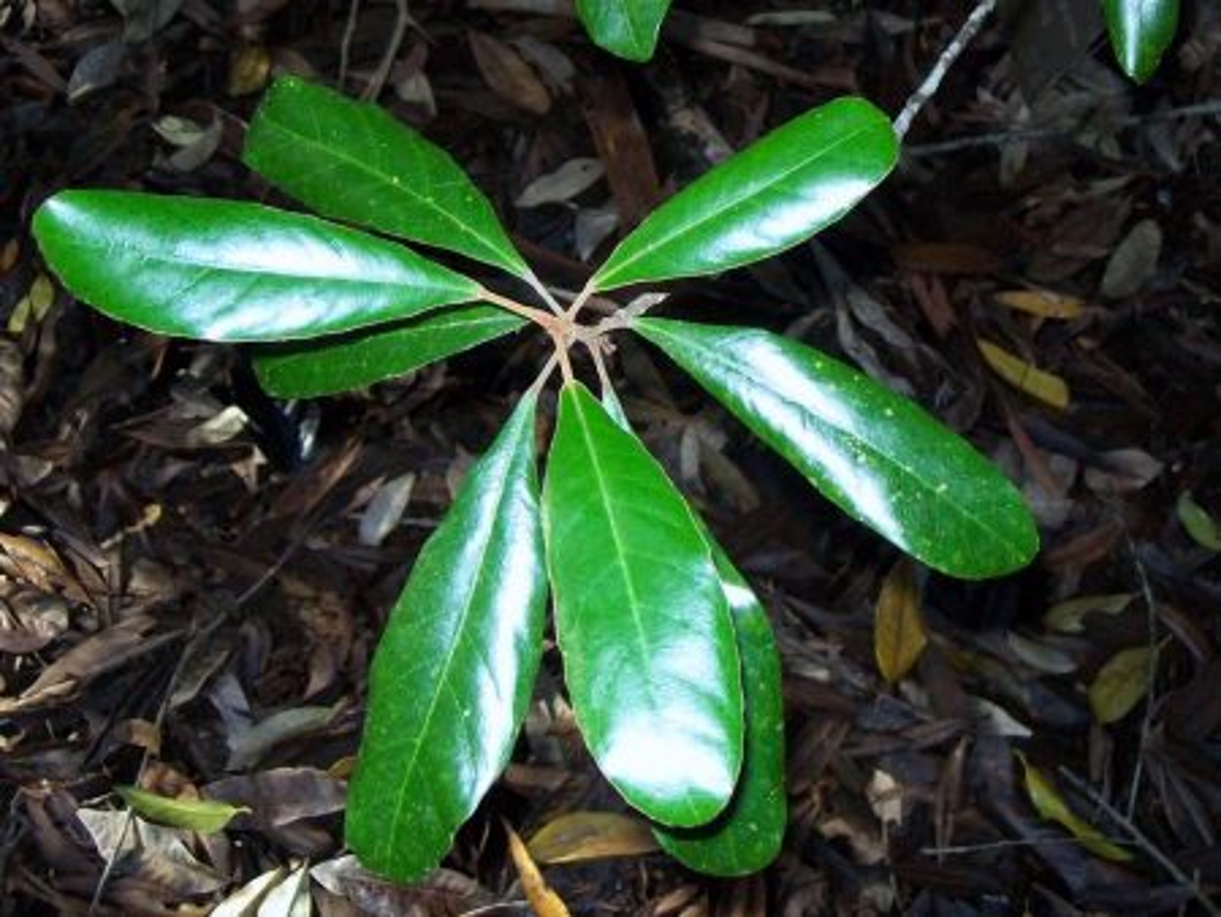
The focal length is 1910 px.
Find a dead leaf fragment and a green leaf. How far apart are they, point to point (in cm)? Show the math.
Dead leaf fragment: at (590, 836), depth: about 48.6 cm
Green leaf: at (451, 668), depth: about 31.9 cm
Gap across the image: about 6.5 cm
Depth gap = 48.6 - 31.9 = 16.7 cm
Straight-line distance = sqrt(gap across the image^2 + depth gap^2) = sqrt(6.5^2 + 16.7^2) = 17.9 cm
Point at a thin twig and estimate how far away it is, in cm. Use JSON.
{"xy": [1149, 674], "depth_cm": 52.3}
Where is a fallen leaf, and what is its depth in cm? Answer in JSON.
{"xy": [150, 853], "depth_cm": 47.9}
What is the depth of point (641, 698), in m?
0.289
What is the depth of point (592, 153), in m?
0.567
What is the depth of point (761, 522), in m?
0.527
